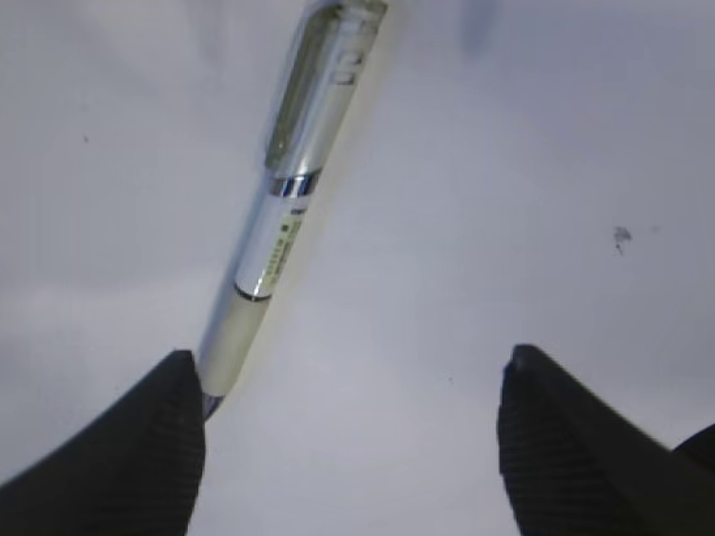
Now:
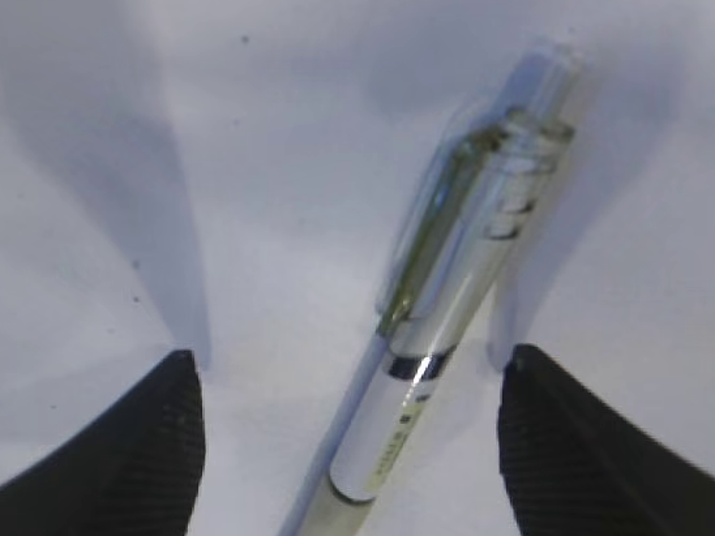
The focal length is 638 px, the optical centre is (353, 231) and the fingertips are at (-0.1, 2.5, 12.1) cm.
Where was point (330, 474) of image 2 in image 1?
[235, 279]
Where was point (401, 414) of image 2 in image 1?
[281, 224]
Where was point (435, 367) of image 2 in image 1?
[306, 185]
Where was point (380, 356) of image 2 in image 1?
[268, 184]
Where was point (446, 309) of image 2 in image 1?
[311, 138]
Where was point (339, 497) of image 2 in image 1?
[242, 295]
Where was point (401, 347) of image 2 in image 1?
[281, 173]
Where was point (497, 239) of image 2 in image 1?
[341, 84]
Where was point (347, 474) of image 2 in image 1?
[246, 275]
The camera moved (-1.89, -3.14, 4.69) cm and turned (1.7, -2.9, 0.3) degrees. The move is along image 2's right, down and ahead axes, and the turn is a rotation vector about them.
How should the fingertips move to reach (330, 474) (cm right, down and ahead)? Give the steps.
In image 1: (235, 279)
Lens distortion: small
Corrected for the turn = (235, 279) rotated by (-1.7, 2.9, -0.3) degrees = (268, 298)
Shift in y = 298 - 474 = -176 px
Pixels from centre = 298 - 231 = 67 px
Depth = (focal length * move down - pixels from centre * move ahead) / shift = (638 * (-3.14) - 67 * 4.69) / (-176) = (-2003.32 - 314.23) / (-176) = -2317.55 / (-176) = 13.2 cm
Right of the camera = (x - centre x) * depth / focal length = (330 - 353) * 13.2 / 638 = -0.5 cm
Down from the camera = (y - centre y) * depth / focal length = (474 - 231) * 13.2 / 638 = 5.0 cm
Offset = (right, down, depth) - fingertips = (-0.5, 5.0, 13.2) - (-0.1, 2.5, 12.1) = (-0.4, 2.5, 1.1) cm
Would closing now pinch that exact spot? no
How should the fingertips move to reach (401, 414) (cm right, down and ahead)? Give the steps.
In image 1: (281, 224)
Lens distortion: small
Corrected for the turn = (281, 224) rotated by (-1.7, 2.9, -0.3) degrees = (314, 243)
Shift in y = 243 - 414 = -171 px
Pixels from centre = 243 - 231 = 12 px
Depth = (focal length * move down - pixels from centre * move ahead) / shift = (638 * (-3.14) - 12 * 4.69) / (-171) = (-2003.32 - 56.28) / (-171) = -2059.6 / (-171) = 12.0 cm
Right of the camera = (x - centre x) * depth / focal length = (401 - 353) * 12.0 / 638 = 0.9 cm
Down from the camera = (y - centre y) * depth / focal length = (414 - 231) * 12.0 / 638 = 3.4 cm
Offset = (right, down, depth) - fingertips = (0.9, 3.4, 12.0) - (-0.1, 2.5, 12.1) = (1.0, 0.9, -0.1) cm
Would closing now pinch that exact spot? yes
